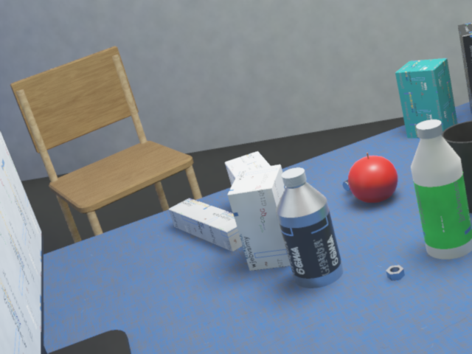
<question>Tell me the distance from the viewpoint to point x=175, y=7. Answer in centimeters. No need to be exact.</question>
<answer>Approx. 372 centimeters.</answer>
<question>Camera-to-point x=449, y=116 range? Answer in centimeters. No need to be exact.</question>
<answer>Approx. 130 centimeters.</answer>
<question>I'm trying to figure out if point x=462, y=135 or point x=147, y=161 is closer to the camera. Which?</question>
<answer>Point x=462, y=135.</answer>
<question>Which is closer to where the photo was taken from, point x=437, y=96 or the box near x=259, y=216?</question>
<answer>The box near x=259, y=216.</answer>
